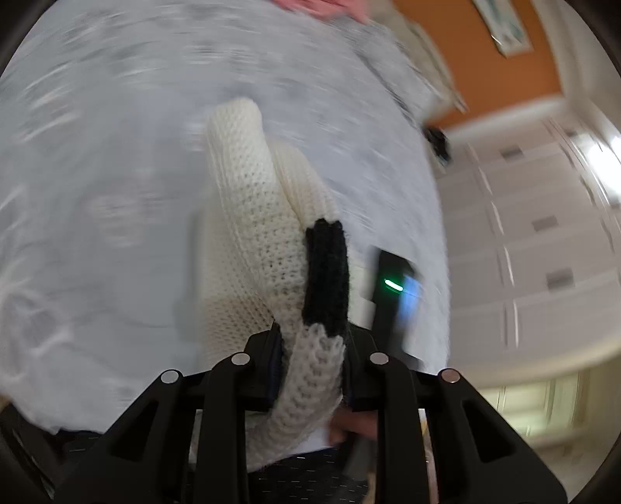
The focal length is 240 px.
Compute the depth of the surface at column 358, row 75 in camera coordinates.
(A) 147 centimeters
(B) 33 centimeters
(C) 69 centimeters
(C)
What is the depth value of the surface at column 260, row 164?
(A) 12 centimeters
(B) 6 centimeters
(A)
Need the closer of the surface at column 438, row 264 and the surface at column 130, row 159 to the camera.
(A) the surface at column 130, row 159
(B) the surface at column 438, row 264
(A)
